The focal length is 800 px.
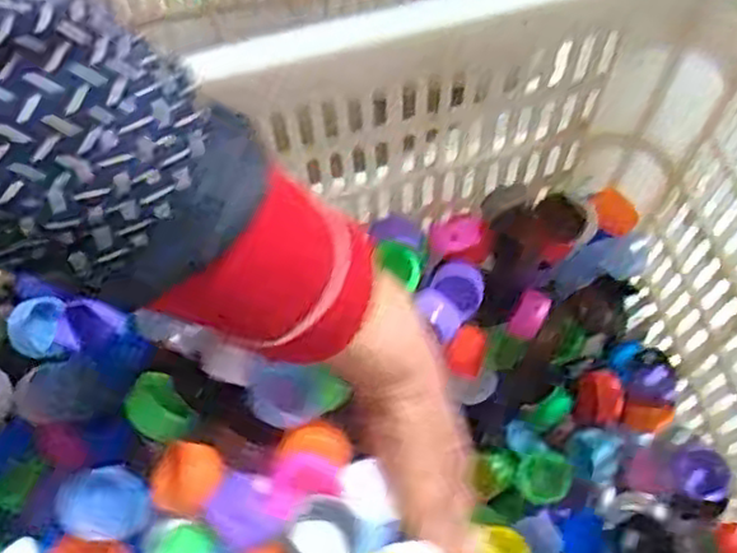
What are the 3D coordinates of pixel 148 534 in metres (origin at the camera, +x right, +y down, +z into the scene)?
(-0.100, 0.117, 0.363)

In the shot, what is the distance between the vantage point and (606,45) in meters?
0.41

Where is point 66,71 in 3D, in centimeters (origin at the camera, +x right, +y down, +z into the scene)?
(-8.8, -6.0, 23.2)

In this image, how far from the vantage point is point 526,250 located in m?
0.51

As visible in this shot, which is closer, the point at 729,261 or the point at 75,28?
the point at 75,28

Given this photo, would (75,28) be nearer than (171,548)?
Yes

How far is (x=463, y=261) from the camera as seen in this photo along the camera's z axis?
0.50 metres

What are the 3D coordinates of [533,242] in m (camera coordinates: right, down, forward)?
(0.104, -0.021, 0.505)

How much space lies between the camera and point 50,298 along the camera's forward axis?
0.43 metres

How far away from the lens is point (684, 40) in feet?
1.31

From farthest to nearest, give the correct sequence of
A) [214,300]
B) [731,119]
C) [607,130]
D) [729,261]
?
1. [607,130]
2. [729,261]
3. [731,119]
4. [214,300]

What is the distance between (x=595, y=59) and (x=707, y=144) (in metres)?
0.07

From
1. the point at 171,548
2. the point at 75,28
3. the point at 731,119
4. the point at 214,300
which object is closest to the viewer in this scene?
the point at 75,28

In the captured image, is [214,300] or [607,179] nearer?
[214,300]

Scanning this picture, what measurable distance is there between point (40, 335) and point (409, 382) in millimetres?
210

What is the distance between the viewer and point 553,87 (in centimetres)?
43.1

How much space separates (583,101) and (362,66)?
0.15 m

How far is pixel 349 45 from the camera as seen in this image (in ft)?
1.20

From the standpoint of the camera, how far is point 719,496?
0.48 meters

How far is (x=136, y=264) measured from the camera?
270 millimetres

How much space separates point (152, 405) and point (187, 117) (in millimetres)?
166

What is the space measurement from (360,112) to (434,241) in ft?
0.43

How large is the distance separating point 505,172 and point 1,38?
33.5 cm
